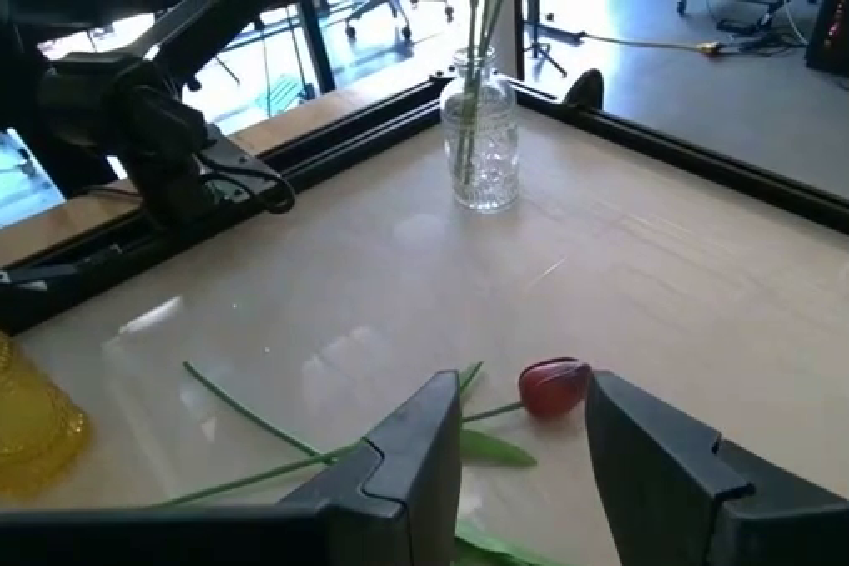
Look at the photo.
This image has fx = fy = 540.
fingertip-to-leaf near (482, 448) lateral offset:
Left: 1.1 cm
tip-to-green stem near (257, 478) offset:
Left: 14.2 cm, down: 15.1 cm, forward: 16.1 cm
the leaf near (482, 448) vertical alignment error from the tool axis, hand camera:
Down: 13.4 cm
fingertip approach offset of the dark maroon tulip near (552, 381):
18.0 cm
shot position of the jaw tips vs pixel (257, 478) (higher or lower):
Higher
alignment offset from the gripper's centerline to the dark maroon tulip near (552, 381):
Right: 2.9 cm, down: 9.7 cm
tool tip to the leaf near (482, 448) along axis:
16.7 cm
